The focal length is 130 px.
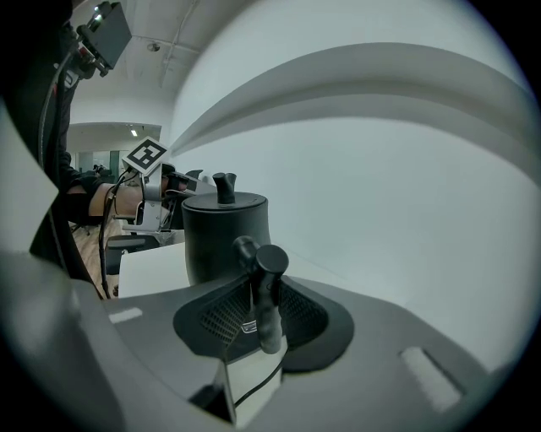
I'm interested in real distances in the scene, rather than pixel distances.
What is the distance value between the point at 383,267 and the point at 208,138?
4.907ft

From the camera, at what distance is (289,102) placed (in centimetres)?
47.3

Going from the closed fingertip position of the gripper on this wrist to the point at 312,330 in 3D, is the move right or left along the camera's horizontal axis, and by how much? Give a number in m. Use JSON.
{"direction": "right", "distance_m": 0.034}

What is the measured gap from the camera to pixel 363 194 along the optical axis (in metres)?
0.354

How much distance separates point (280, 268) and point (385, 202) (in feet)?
1.379

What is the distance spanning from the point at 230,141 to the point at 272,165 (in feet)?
1.494

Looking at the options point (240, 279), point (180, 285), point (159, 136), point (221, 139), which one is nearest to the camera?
point (240, 279)

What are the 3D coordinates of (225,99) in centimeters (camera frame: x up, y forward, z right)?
(65.4, 56.0, -24.8)

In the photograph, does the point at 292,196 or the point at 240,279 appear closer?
the point at 240,279

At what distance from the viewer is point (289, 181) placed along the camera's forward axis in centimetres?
53.9

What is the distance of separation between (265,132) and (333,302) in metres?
0.718

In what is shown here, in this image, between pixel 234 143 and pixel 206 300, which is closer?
pixel 206 300

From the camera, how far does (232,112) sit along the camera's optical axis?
0.720 m

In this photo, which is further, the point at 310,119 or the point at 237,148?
the point at 237,148

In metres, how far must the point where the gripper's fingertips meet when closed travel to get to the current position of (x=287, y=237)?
0.486

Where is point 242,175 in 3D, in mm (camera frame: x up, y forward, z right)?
(242, 752, -163)

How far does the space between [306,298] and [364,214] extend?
41.2 cm

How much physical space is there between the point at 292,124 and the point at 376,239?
1.827 feet

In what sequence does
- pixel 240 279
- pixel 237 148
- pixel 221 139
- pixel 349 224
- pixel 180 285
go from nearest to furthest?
pixel 240 279 → pixel 180 285 → pixel 349 224 → pixel 237 148 → pixel 221 139

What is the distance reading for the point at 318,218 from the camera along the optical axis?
472 mm

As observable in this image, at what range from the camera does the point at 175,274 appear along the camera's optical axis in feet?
1.136

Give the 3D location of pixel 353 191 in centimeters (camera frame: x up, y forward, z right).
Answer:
(7.6, 37.5, 28.1)

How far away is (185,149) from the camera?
162.8 centimetres

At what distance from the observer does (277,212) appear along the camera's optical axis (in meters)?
0.602

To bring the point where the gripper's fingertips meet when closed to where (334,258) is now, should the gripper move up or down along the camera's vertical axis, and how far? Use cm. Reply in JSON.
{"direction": "down", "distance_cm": 11.5}

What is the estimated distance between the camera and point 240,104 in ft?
1.997

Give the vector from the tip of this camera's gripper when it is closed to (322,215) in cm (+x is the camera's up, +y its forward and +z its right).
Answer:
(5.0, 35.4, 20.9)
